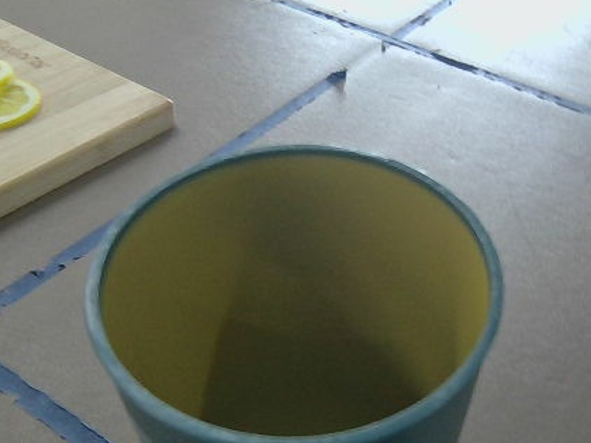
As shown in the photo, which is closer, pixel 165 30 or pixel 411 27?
pixel 165 30

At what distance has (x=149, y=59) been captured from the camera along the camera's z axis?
0.48 metres

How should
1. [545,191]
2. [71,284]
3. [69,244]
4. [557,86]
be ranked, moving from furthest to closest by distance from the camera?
[557,86], [545,191], [69,244], [71,284]

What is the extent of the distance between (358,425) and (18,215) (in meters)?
0.23

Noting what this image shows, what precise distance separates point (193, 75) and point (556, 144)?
9.91 inches

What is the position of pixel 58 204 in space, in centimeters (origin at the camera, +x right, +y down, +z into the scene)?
(-12.2, -0.8, 34.9)

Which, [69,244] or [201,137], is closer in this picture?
[69,244]

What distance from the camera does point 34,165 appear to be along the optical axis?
34.7 centimetres

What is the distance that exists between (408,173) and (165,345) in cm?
6.8

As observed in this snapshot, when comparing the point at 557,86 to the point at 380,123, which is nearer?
the point at 380,123

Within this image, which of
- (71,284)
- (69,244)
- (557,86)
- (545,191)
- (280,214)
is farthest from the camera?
(557,86)

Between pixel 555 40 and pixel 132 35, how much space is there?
0.35 metres

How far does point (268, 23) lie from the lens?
54.6 centimetres

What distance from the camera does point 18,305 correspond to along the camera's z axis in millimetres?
293

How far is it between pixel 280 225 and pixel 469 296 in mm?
50

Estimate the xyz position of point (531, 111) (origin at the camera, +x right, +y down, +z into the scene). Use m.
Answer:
(0.168, -0.079, 0.463)

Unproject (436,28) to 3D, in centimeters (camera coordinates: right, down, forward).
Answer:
(12.1, -16.4, 56.2)

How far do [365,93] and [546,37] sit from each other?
0.691 ft

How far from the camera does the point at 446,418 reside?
10.6cm

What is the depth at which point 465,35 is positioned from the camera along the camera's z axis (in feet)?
1.83

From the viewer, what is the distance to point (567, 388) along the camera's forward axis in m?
0.27

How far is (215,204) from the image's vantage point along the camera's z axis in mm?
153

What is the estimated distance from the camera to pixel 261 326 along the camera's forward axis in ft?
0.58
